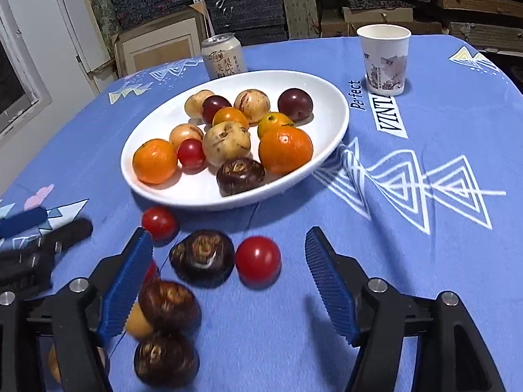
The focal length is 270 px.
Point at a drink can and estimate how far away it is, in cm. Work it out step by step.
Location: (222, 51)
Endpoints: (203, 59), (242, 51)
Apparent span = sqrt((242 - 203)^2 + (59 - 51)^2) = 40 px
Actual span ≈ 6.1 cm
Depth = focal length * actual span / apparent span = 270 * 6.1 / 40 = 41.2 cm
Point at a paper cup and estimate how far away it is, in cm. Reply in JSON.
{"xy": [383, 43], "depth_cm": 26.3}
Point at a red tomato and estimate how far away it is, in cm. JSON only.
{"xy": [258, 259], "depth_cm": 16.6}
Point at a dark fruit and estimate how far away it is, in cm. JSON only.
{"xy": [202, 259], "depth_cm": 18.1}
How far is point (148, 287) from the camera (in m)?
0.158
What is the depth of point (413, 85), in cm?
31.1
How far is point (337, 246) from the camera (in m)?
0.179
